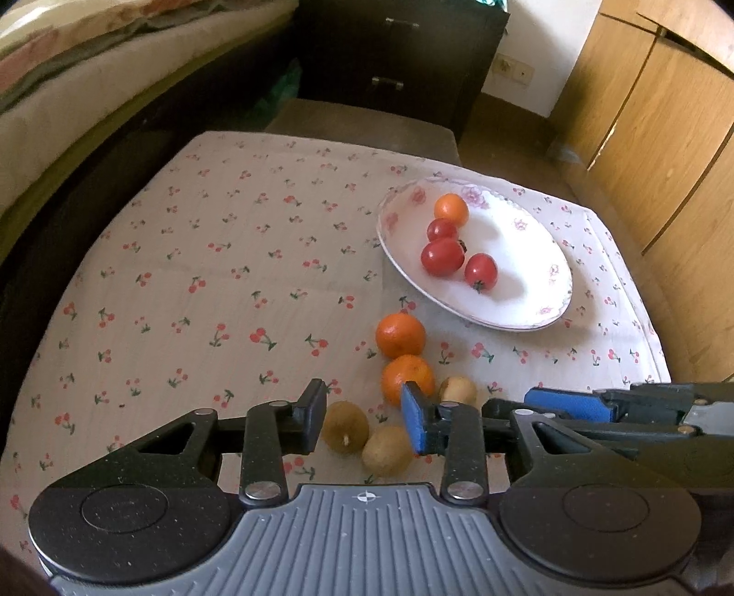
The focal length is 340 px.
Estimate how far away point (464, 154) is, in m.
1.001
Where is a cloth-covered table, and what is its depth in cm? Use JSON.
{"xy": [183, 275], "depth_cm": 23.7}
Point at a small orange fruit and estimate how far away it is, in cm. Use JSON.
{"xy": [452, 210], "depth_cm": 30.0}
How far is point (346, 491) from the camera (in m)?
0.062
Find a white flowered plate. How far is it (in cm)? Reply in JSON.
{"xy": [527, 294], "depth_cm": 28.7}
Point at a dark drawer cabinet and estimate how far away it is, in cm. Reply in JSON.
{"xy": [399, 60], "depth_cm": 78.8}
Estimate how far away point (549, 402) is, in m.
0.170
